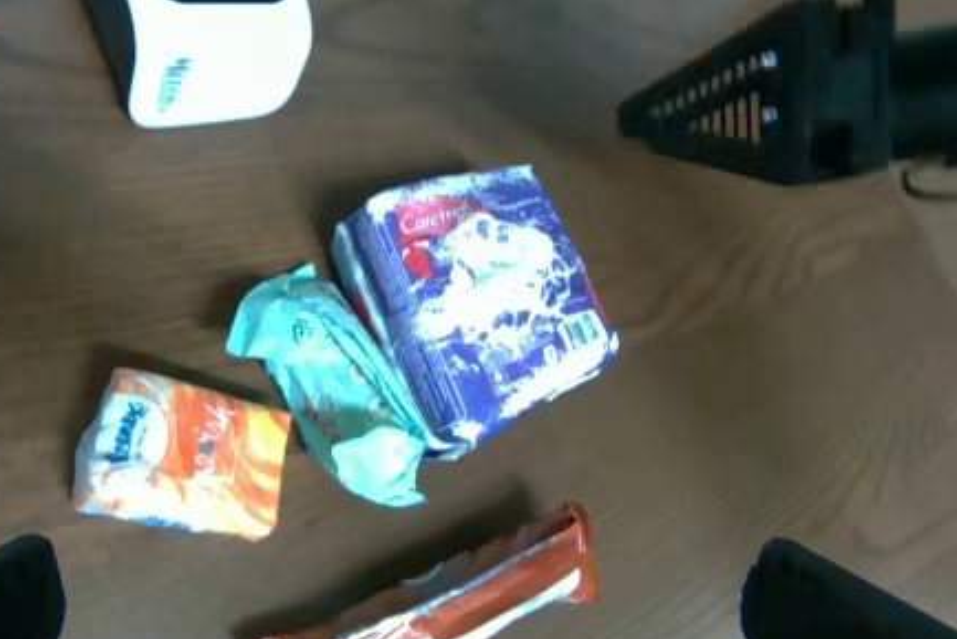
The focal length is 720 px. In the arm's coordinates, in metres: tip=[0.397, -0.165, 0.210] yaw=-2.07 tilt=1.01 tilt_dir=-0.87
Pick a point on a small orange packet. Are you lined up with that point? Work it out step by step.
Small orange packet: at (184, 452)
Spot straight below the gripper: (97, 636)
Gap right in the image ≈ 0.014 m
Gap up in the image ≈ 0.064 m
Image right, in the arm's axes = (cos(yaw), sin(yaw)) = (cos(-2.07), sin(-2.07)) = (-0.479, -0.878)
Image up, in the arm's axes = (-sin(yaw), cos(yaw)) = (0.878, -0.479)
Move = gap right · image right + gap up · image up = 0.014 · (-0.479, -0.878) + 0.064 · (0.878, -0.479) = (0.049, -0.043) m
New position = tip + move = (0.397, -0.165) + (0.049, -0.043) = (0.446, -0.208) m
Length of the move = √(0.049² + (-0.043)²) = 0.065 m
Lined up (within 0.02 m)? 0.065 ≥ 0.02, so no
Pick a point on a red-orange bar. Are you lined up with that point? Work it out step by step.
Red-orange bar: at (427, 622)
Spot straight below the gripper: (97, 636)
Gap right in the image ≈ 0.121 m
Gap up in the image ≈ 0.009 m
Image right, in the arm's axes = (cos(yaw), sin(yaw)) = (cos(-2.07), sin(-2.07)) = (-0.479, -0.878)
Image up, in the arm's axes = (-sin(yaw), cos(yaw)) = (0.878, -0.479)
Move = gap right · image right + gap up · image up = 0.121 · (-0.479, -0.878) + 0.009 · (0.878, -0.479) = (-0.050, -0.111) m
New position = tip + move = (0.397, -0.165) + (-0.050, -0.111) = (0.347, -0.276) m
Length of the move = √((-0.050)² + (-0.111)²) = 0.122 m
Lined up (within 0.02 m)? 0.122 ≥ 0.02, so no
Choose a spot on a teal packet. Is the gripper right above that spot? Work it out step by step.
Teal packet: at (332, 381)
Spot straight below the gripper: (97, 636)
Gap right in the image ≈ 0.073 m
Gap up in the image ≈ 0.105 m
Image right, in the arm's axes = (cos(yaw), sin(yaw)) = (cos(-2.07), sin(-2.07)) = (-0.479, -0.878)
Image up, in the arm's axes = (-sin(yaw), cos(yaw)) = (0.878, -0.479)
Move = gap right · image right + gap up · image up = 0.073 · (-0.479, -0.878) + 0.105 · (0.878, -0.479) = (0.057, -0.114) m
New position = tip + move = (0.397, -0.165) + (0.057, -0.114) = (0.454, -0.279) m
Length of the move = √(0.057² + (-0.114)²) = 0.127 m
Lined up (within 0.02 m)? 0.127 ≥ 0.02, so no
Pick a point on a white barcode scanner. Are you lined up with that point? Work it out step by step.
White barcode scanner: at (200, 12)
Spot straight below the gripper: (97, 636)
Gap right in the image ≈ -0.015 m, ignoring height (the point only appears right of the landing spot because of the viewpoint)
Gap up in the image ≈ 0.243 m
Image right, in the arm's axes = (cos(yaw), sin(yaw)) = (cos(-2.07), sin(-2.07)) = (-0.479, -0.878)
Image up, in the arm's axes = (-sin(yaw), cos(yaw)) = (0.878, -0.479)
Move = gap right · image right + gap up · image up = -0.015 · (-0.479, -0.878) + 0.243 · (0.878, -0.479) = (0.221, -0.103) m
New position = tip + move = (0.397, -0.165) + (0.221, -0.103) = (0.618, -0.268) m
Length of the move = √(0.221² + (-0.103)²) = 0.244 m
Lined up (within 0.02 m)? 0.244 ≥ 0.02, so no
